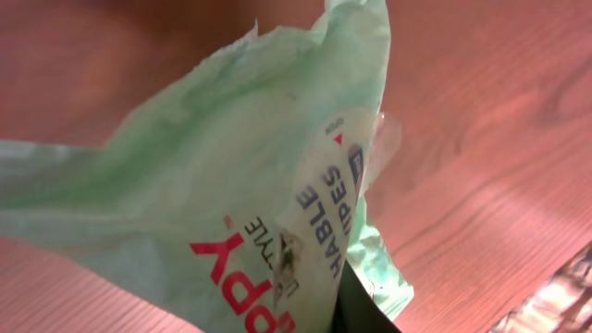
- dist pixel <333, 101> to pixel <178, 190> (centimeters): 11.3
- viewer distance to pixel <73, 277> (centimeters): 18.2
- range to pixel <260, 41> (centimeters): 18.0
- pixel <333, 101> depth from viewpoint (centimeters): 19.7
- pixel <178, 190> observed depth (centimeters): 18.5
